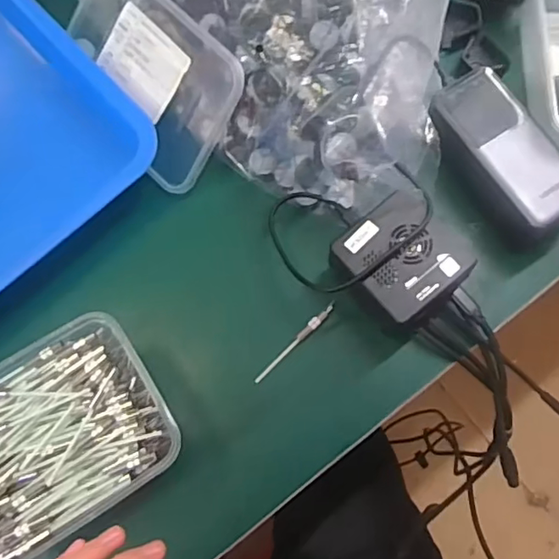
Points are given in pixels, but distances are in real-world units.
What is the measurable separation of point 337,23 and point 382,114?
77 millimetres

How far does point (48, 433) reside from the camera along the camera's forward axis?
1.195 ft

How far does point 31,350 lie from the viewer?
1.239 feet

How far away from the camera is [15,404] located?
1.210 feet

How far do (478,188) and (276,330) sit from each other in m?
0.20

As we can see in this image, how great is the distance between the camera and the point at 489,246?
0.44 metres

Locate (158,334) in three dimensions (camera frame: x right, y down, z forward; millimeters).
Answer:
(-95, 43, 448)

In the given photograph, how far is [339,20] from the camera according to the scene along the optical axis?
0.43m

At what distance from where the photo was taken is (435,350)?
1.371 ft

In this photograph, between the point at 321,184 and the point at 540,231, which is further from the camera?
the point at 321,184

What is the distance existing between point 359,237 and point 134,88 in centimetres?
22.6

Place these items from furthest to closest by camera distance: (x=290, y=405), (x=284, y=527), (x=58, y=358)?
(x=284, y=527) > (x=290, y=405) > (x=58, y=358)

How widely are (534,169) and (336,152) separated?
144 millimetres

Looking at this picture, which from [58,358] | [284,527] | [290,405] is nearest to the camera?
[58,358]

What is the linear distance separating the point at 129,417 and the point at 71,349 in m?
0.06

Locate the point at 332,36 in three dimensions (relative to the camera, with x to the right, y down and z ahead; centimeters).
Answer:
(4.1, -18.4, 43.9)

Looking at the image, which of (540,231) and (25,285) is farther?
(25,285)

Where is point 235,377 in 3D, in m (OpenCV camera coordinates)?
(-0.033, 0.075, 0.428)

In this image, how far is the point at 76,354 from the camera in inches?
14.77

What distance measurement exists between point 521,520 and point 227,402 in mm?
860

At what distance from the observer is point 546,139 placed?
41.2 cm

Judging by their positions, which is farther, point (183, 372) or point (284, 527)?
point (284, 527)

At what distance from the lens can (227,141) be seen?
0.45 meters
